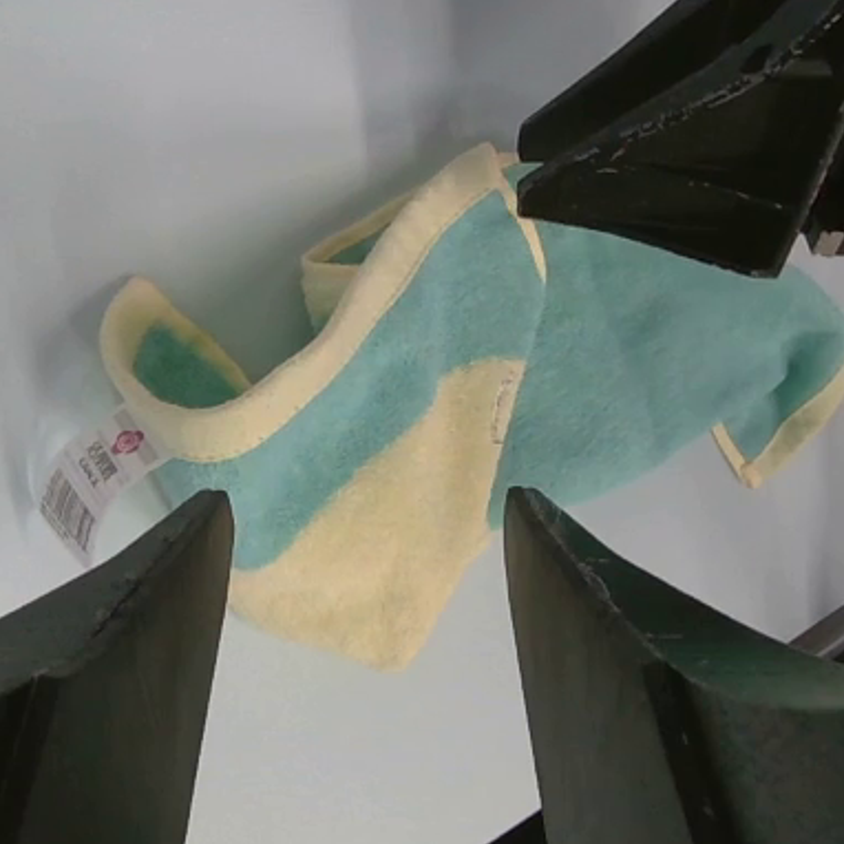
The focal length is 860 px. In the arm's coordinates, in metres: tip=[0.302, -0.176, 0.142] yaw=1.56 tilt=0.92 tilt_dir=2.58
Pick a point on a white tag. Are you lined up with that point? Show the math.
White tag: at (113, 456)
Where the gripper would land if it went straight down: (174, 434)
Gap right in the picture ≈ -0.010 m
Gap up in the picture ≈ -0.007 m
Picture right, in the arm's axes = (cos(yaw), sin(yaw)) = (cos(1.56), sin(1.56)) = (0.011, 1.000)
Picture up, in the arm's axes = (-sin(yaw), cos(yaw)) = (-1.000, 0.011)
Move = gap right * picture right + gap up * picture up = -0.010 * (0.011, 1.000) + (-0.007) * (-1.000, 0.011) = (0.007, -0.010) m
Goal = tip + move = (0.302, -0.176) + (0.007, -0.010) = (0.309, -0.186) m
Length of the move = sqrt(0.007^2 + (-0.010)^2) = 0.012 m
Lined up (within 0.02 m)? 0.012 < 0.02, so yes
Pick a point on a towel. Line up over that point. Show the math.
Towel: at (491, 350)
Where the gripper would land if it went straight down: (174, 434)
Gap right in the picture ≈ 0.124 m
Gap up in the picture ≈ 0.014 m
Picture right, in the arm's axes = (cos(yaw), sin(yaw)) = (cos(1.56), sin(1.56)) = (0.011, 1.000)
Picture up, in the arm's axes = (-sin(yaw), cos(yaw)) = (-1.000, 0.011)
Move = gap right * picture right + gap up * picture up = 0.124 * (0.011, 1.000) + 0.014 * (-1.000, 0.011) = (-0.013, 0.124) m
Goal = tip + move = (0.302, -0.176) + (-0.013, 0.124) = (0.289, -0.052) m
Length of the move = sqrt((-0.013)^2 + 0.124^2) = 0.125 m
Lined up to begin with (within 0.02 m)? 0.125 >= 0.02, so no
